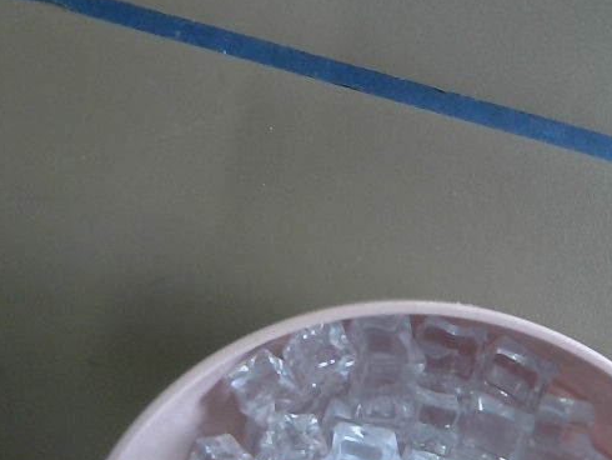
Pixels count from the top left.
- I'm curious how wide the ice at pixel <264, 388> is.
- ~0.023m
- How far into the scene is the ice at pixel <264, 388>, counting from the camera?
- ~0.204m
